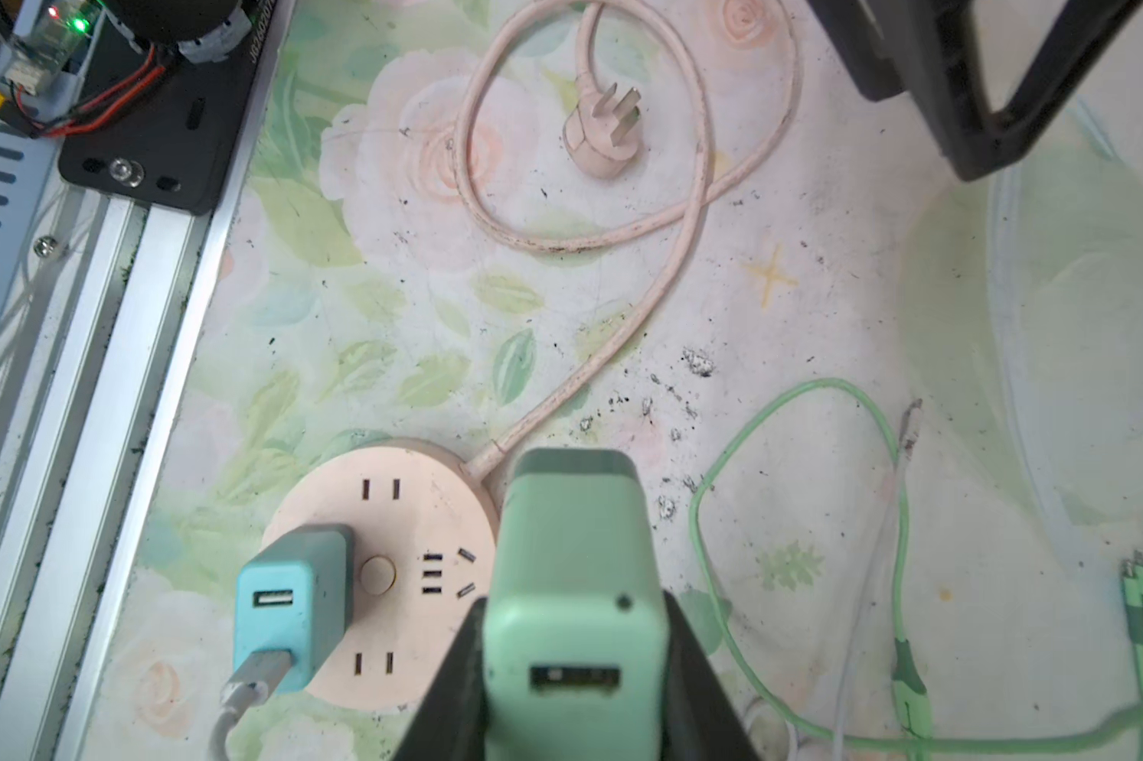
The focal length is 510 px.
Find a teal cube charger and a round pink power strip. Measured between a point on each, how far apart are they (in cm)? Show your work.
Teal cube charger: at (574, 635), depth ≈ 7.0 cm
Round pink power strip: at (400, 491), depth ≈ 22.2 cm
Offset in the image plane ≈ 7.9 cm
Depth offset = 22.2 - 7.0 = 15.2 cm
Distance = √(offset in the image plane² + depth offset²) = √(7.9² + 15.2²) = 17.1 cm
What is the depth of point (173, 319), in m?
0.253
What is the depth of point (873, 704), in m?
0.257
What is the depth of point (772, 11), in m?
0.290
